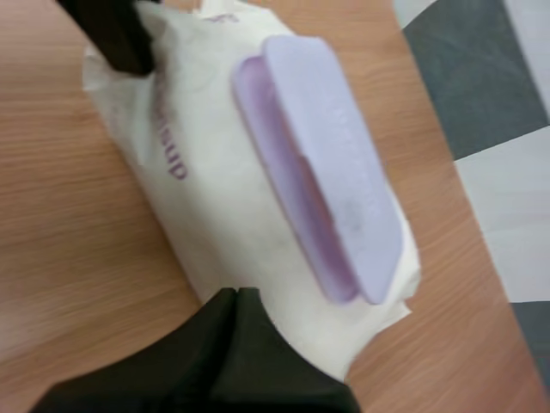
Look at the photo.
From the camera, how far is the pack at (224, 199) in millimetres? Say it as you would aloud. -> one hundred twenty-eight millimetres
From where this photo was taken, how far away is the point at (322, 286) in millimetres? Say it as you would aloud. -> one hundred thirty-eight millimetres
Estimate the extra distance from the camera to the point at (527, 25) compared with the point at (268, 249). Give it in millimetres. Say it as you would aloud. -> one hundred forty-three millimetres
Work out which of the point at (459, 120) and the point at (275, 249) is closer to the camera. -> the point at (275, 249)
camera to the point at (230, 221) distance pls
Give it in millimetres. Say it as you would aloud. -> one hundred twenty-nine millimetres
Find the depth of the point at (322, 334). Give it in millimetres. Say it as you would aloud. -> one hundred forty-one millimetres
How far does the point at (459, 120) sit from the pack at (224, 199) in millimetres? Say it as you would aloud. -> three hundred millimetres
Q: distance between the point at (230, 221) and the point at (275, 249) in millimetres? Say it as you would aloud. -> twenty-one millimetres
